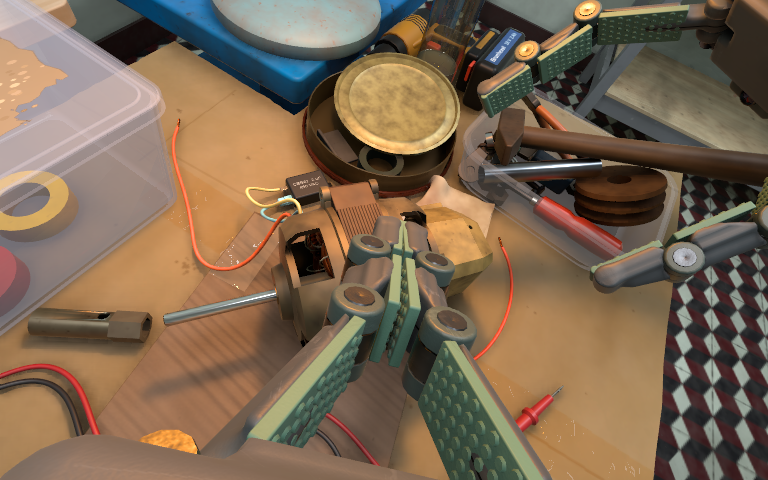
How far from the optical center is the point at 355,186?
255 mm

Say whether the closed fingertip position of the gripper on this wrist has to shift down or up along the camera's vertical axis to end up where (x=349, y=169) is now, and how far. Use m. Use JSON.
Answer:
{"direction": "up", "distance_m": 0.076}

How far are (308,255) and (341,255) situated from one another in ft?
0.288

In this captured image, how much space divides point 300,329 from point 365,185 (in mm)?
102

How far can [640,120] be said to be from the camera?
1.505m

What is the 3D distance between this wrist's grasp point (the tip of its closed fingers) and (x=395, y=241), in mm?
18

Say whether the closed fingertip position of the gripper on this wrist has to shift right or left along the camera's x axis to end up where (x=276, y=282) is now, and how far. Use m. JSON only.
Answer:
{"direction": "left", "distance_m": 0.073}

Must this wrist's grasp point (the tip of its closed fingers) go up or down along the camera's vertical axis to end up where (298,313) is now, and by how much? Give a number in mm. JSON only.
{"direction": "down", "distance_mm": 36}

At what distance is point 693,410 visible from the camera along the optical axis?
114.1 cm

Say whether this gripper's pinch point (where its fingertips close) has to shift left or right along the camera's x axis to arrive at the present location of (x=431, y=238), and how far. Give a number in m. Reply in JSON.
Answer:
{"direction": "right", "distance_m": 0.028}

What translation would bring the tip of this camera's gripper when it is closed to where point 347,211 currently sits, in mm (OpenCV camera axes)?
(-28, -26, 71)

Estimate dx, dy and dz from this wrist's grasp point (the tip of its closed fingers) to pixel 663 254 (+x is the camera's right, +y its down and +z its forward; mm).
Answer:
(130, -1, 15)

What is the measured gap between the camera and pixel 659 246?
0.186 meters

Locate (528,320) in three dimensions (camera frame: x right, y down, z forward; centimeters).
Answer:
(13.2, 7.4, 35.2)

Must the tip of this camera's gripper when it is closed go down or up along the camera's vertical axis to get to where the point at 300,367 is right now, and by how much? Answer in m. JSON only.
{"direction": "down", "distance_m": 0.018}

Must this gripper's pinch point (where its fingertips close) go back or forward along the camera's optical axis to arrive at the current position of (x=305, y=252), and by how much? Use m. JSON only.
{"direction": "forward", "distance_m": 0.135}

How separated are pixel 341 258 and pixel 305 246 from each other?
0.203 feet

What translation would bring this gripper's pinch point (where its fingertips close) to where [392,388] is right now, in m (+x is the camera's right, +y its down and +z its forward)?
(0.001, 0.104, 0.119)

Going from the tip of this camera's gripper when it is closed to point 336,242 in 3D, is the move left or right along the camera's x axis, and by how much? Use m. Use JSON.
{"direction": "left", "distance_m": 0.034}

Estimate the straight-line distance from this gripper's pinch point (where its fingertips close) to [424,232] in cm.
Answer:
1.8
